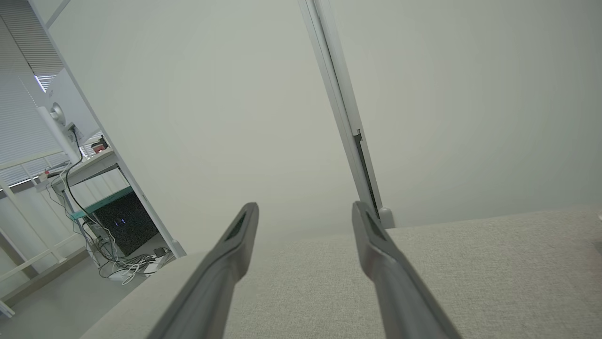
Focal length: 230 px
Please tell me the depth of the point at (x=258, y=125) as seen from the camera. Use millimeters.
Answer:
763 mm.
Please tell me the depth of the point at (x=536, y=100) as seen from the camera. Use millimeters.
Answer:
497 mm.
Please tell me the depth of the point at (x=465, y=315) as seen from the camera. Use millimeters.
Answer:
227 mm.
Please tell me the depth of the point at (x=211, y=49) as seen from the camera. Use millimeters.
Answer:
714 mm.
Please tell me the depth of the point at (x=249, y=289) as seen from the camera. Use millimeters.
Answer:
394 mm.
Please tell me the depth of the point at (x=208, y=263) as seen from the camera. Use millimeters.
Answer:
71 mm.
